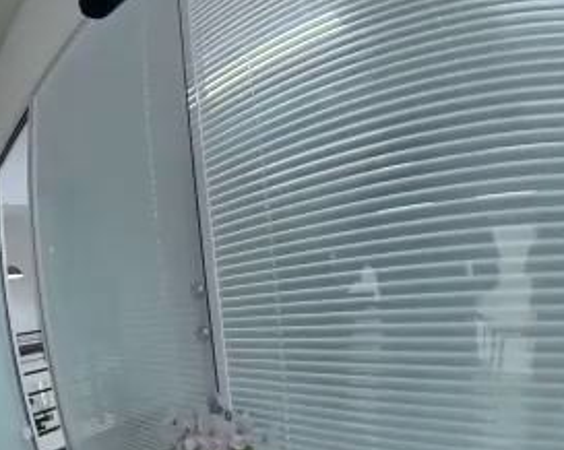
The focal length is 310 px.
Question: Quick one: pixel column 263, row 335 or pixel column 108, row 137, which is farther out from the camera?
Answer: Pixel column 108, row 137.

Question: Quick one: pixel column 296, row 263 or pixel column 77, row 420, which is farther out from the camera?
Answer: Pixel column 77, row 420.

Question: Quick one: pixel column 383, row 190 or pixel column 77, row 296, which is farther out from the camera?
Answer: Pixel column 77, row 296.

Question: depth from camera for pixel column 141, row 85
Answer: 89.9 centimeters.

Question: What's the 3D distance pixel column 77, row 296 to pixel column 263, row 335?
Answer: 84.7 centimeters.

